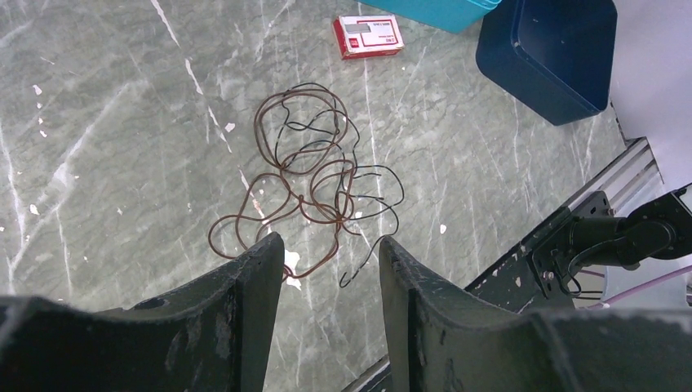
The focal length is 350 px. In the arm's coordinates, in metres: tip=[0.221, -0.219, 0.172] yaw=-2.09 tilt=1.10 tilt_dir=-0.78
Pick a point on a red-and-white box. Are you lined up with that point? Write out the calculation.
Red-and-white box: at (368, 34)
Going straight down, the gripper lands at: (248, 244)
Gap right in the picture ≈ 0.103 m
Gap up in the picture ≈ 0.210 m
Picture right, in the arm's axes = (cos(yaw), sin(yaw)) = (cos(-2.09), sin(-2.09)) = (-0.496, -0.868)
Picture up, in the arm's axes = (-sin(yaw), cos(yaw)) = (0.868, -0.496)
Move = gap right × picture right + gap up × picture up = 0.103 × (-0.496, -0.868) + 0.210 × (0.868, -0.496) = (0.131, -0.194) m
New position = tip + move = (0.221, -0.219) + (0.131, -0.194) = (0.352, -0.413) m
Distance to move = √(0.131² + (-0.194)²) = 0.234 m
Lined up (within 0.02 m)? 0.234 ≥ 0.02, so no
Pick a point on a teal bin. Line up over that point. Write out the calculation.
Teal bin: at (450, 15)
Going straight down, the gripper lands at: (248, 244)
Gap right in the picture ≈ 0.204 m
Gap up in the picture ≈ 0.258 m
Picture right, in the arm's axes = (cos(yaw), sin(yaw)) = (cos(-2.09), sin(-2.09)) = (-0.496, -0.868)
Picture up, in the arm's axes = (-sin(yaw), cos(yaw)) = (0.868, -0.496)
Move = gap right × picture right + gap up × picture up = 0.204 × (-0.496, -0.868) + 0.258 × (0.868, -0.496) = (0.123, -0.305) m
New position = tip + move = (0.221, -0.219) + (0.123, -0.305) = (0.344, -0.524) m
Distance to move = √(0.123² + (-0.305)²) = 0.329 m
Lined up before the move (within 0.02 m)? 0.329 ≥ 0.02, so no
